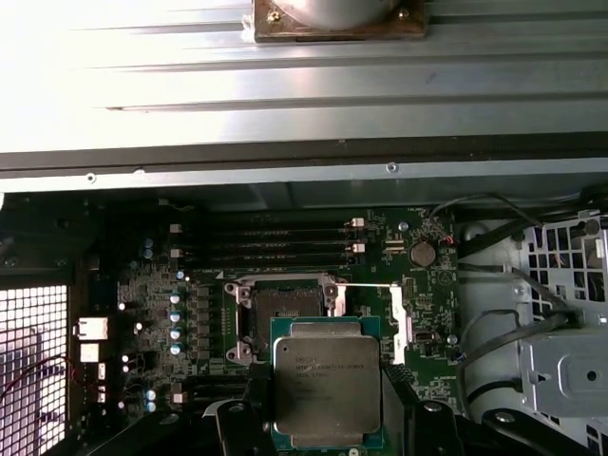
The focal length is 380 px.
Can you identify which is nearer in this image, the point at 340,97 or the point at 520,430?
the point at 520,430

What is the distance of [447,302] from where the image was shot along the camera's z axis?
31.0cm

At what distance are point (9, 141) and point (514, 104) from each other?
1.484 ft

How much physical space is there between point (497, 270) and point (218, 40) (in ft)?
1.057

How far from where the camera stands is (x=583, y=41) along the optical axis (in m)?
0.329

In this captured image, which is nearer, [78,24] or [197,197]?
[197,197]

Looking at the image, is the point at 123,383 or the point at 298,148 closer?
the point at 298,148

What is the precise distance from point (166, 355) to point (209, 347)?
1.49 inches

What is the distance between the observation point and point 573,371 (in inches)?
8.81

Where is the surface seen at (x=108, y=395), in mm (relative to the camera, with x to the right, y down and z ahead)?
(-157, 131, 298)

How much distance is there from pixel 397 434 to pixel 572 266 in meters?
0.219

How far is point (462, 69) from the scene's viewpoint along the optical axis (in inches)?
12.98

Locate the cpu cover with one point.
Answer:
(398, 318)

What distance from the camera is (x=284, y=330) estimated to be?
6.14 inches

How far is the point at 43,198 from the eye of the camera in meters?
0.214

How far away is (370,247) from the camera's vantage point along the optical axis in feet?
1.033

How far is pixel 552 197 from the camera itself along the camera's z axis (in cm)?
29.0

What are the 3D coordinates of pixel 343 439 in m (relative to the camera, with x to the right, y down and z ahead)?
(0.016, 0.082, 0.148)
